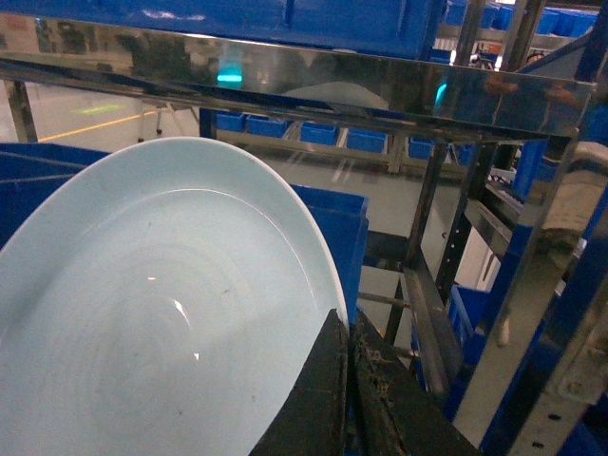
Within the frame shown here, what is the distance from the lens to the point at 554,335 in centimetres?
40.6

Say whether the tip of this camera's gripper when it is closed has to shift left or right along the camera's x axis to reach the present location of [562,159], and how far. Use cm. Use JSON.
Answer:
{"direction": "right", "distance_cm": 18.2}

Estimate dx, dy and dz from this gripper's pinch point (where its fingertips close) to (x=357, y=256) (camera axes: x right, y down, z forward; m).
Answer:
(0.060, 0.006, 0.443)

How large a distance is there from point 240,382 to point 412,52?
30.3 cm

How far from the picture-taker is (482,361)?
1.225ft

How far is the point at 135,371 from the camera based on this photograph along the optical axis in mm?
143

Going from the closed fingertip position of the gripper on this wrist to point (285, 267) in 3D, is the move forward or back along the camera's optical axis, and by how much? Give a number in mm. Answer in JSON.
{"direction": "forward", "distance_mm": 29}

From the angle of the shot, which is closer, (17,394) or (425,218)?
(17,394)

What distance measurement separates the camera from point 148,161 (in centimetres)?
15.6

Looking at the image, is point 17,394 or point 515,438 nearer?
point 17,394

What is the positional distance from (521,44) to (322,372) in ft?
3.265

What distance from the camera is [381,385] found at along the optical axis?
72mm

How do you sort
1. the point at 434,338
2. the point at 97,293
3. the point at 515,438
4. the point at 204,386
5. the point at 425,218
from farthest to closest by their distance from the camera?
1. the point at 425,218
2. the point at 434,338
3. the point at 515,438
4. the point at 97,293
5. the point at 204,386

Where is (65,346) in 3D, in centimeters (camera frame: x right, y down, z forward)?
(-10.0, 4.5, 15.6)

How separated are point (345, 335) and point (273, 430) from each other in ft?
0.097

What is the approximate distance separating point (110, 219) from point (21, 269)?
4.1cm

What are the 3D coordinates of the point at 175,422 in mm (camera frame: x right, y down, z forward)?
(-45, 62, 127)

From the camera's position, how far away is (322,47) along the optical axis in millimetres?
337

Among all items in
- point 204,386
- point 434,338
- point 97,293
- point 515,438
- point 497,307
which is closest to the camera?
point 204,386

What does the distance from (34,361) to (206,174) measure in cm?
10.3

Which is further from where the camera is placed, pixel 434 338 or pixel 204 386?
pixel 434 338

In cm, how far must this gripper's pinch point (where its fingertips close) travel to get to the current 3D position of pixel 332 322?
1.3

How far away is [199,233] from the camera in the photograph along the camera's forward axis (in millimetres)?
152

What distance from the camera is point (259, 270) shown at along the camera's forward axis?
13.6 cm

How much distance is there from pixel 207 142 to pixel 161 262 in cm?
5.3

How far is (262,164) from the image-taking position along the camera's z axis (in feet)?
0.415

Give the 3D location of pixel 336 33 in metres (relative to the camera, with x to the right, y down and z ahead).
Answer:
(0.024, -0.176, 0.330)
